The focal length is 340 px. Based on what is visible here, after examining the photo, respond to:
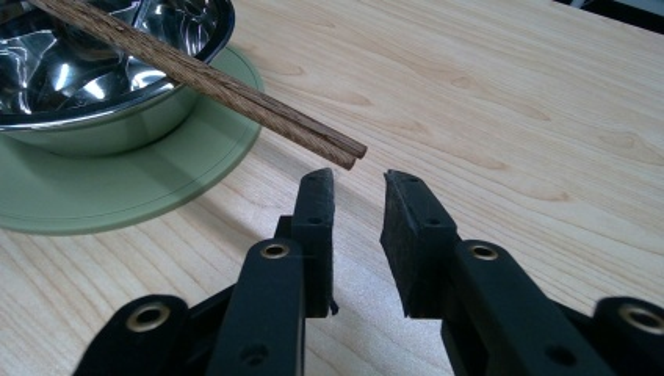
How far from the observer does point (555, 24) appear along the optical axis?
0.281 m

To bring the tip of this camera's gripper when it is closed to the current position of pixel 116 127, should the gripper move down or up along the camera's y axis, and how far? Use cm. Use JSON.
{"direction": "up", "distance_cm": 3.1}

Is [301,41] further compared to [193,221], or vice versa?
[301,41]

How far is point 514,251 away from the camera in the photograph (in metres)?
0.151

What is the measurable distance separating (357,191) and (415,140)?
5.0cm

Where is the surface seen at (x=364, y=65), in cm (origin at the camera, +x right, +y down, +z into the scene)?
(2.2, -8.3, 23.0)

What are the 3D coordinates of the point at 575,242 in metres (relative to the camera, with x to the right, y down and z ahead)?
(0.112, 0.025, 0.156)

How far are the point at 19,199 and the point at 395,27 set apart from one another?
25.2 cm

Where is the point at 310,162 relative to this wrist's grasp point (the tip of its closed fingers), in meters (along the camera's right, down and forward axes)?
(-0.019, -0.020, 0.062)

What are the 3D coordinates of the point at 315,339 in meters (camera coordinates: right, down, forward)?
(-0.006, 0.055, 0.124)

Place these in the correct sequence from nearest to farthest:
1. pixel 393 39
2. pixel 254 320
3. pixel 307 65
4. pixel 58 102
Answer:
1. pixel 254 320
2. pixel 58 102
3. pixel 307 65
4. pixel 393 39

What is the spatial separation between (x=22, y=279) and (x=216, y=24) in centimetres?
13.0

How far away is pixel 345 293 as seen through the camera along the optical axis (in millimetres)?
134

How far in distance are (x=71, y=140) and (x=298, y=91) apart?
0.118 m

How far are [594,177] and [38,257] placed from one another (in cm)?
26.4

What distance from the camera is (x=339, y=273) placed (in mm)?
140

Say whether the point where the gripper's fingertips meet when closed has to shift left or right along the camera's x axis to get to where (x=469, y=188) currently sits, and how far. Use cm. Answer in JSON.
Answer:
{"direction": "right", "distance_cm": 6.0}

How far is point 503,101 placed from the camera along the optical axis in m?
0.216

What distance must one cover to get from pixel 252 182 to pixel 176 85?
56mm

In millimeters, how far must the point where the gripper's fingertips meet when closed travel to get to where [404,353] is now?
57

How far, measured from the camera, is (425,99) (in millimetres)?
211

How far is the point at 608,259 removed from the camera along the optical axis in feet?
0.497

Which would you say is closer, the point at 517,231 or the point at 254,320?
the point at 254,320

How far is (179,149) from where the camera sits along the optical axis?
16.7cm

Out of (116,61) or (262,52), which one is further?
(262,52)

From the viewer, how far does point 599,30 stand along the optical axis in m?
0.278

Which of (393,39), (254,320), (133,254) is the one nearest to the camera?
(254,320)
